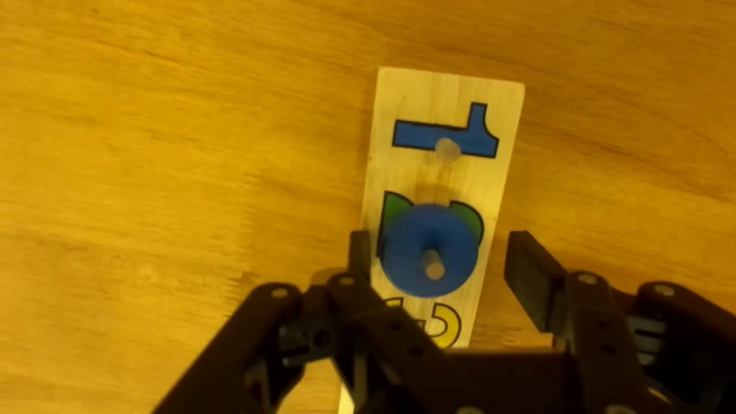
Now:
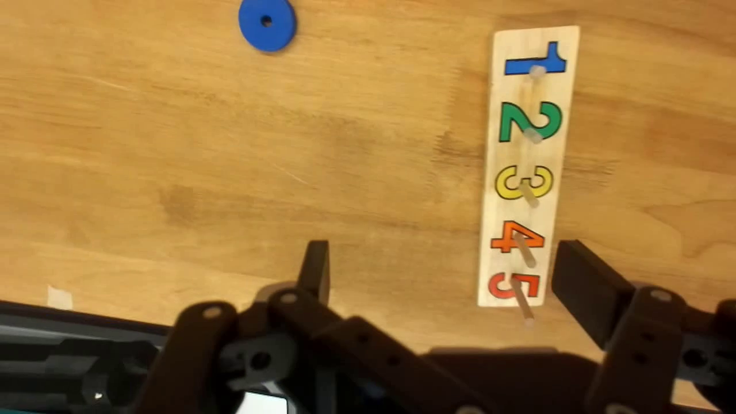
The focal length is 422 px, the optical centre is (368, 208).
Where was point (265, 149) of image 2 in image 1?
out of view
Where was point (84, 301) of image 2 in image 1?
out of view
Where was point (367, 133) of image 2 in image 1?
[108, 267]
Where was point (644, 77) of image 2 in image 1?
[554, 210]
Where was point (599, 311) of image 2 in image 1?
on the gripper
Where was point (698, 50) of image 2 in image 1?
[634, 177]
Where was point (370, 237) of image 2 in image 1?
out of view
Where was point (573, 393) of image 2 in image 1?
on the gripper
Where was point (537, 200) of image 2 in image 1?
hidden
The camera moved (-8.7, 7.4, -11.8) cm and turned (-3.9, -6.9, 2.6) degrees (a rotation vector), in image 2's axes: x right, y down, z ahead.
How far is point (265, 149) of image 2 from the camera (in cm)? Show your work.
Match in image 1: out of view, so can't triangulate
Depth ≈ 32.6 cm
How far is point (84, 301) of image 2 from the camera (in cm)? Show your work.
Match in image 1: out of view, so can't triangulate
Depth ≈ 40.1 cm
